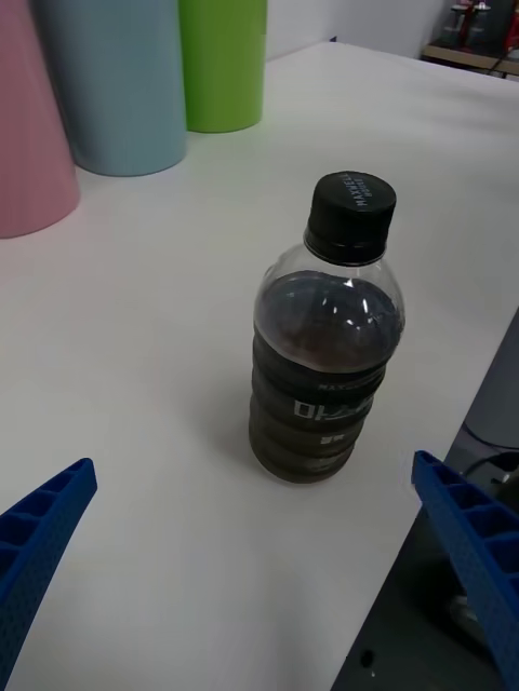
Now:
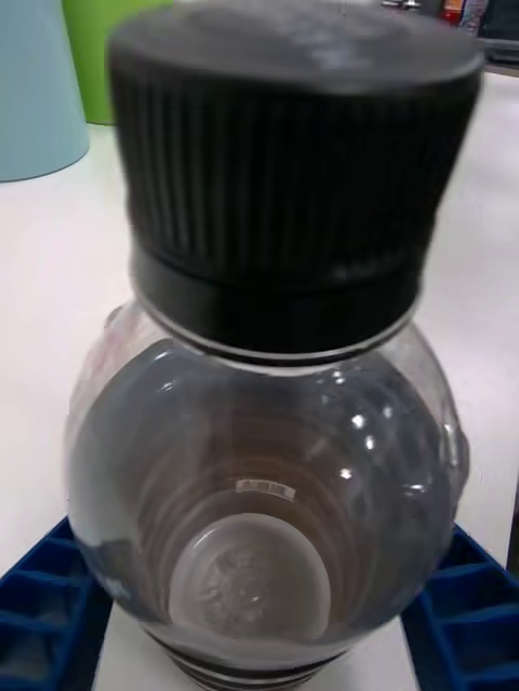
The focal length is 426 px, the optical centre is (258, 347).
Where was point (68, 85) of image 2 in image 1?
[180, 105]
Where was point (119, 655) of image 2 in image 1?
[219, 454]
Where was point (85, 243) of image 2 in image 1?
[189, 225]
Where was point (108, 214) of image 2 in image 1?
[204, 204]
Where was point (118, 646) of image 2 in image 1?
[219, 449]
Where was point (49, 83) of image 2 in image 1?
[168, 105]
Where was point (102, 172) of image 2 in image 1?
[198, 171]
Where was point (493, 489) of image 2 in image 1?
[455, 402]
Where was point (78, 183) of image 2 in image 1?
[181, 179]
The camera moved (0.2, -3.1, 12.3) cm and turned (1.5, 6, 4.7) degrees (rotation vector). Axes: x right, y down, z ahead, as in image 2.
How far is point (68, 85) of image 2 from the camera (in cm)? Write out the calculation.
Same point in image 1: (180, 105)
Lens distortion: small
Corrected for the turn = (180, 105) rotated by (-1.5, -6, -4.7) degrees = (115, 122)
Disparity in x = 115 − 68 = 47 px
Pixels from centre = 115 − 258 = -143 px
Depth = (focal length × move right − pixels from centre × move ahead) / disparity = (426 × 0.2 − (-143) × 12.3) / 47 = (85.2 − (-1758.9)) / 47 = 1844.1 / 47 = 39.2 cm
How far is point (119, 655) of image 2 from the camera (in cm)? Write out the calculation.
Same point in image 1: (219, 454)
Lens distortion: small
Corrected for the turn = (219, 454) rotated by (-1.5, -6, -4.7) degrees = (183, 472)
Disparity in y = 472 − 655 = -183 px
Pixels from centre = 472 − 347 = 125 px
Depth = (focal length × move down − pixels from centre × move ahead) / disparity = (426 × (-3.1) − 125 × 12.3) / (-183) = (-1320.6 − 1537.5) / (-183) = -2858.1 / (-183) = 15.6 cm
